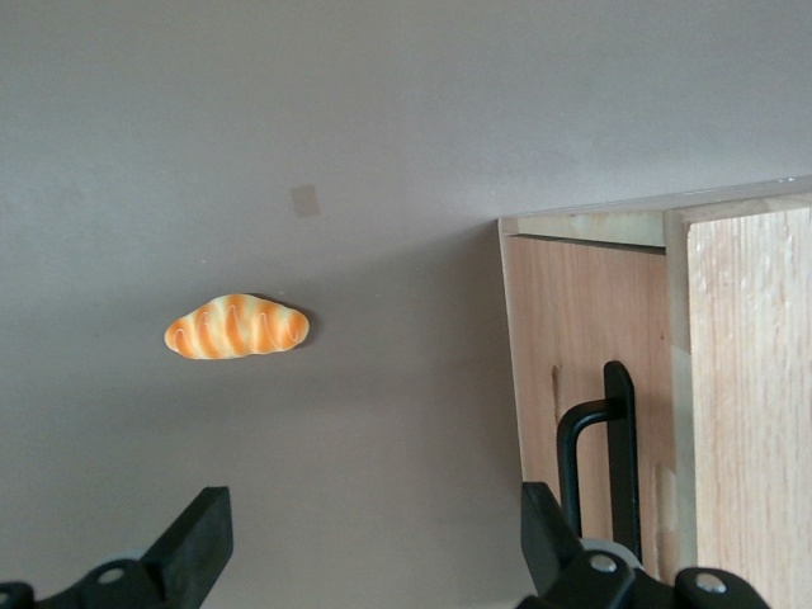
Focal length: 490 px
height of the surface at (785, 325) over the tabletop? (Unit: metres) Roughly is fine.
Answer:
Approx. 0.33 m.
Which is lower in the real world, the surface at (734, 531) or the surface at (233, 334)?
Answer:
The surface at (233, 334).
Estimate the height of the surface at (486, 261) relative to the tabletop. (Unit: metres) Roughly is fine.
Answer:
Approx. 0.00 m.
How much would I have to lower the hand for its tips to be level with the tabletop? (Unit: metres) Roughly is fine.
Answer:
Approx. 0.34 m.
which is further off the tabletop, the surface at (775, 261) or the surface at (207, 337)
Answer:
The surface at (775, 261).
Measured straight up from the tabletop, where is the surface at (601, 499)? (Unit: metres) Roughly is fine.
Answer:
Approx. 0.22 m.
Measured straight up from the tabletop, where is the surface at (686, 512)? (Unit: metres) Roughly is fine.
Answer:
Approx. 0.32 m.
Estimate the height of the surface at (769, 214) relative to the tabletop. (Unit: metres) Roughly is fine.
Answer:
Approx. 0.32 m.
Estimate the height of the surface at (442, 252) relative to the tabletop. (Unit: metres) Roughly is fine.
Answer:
Approx. 0.00 m.
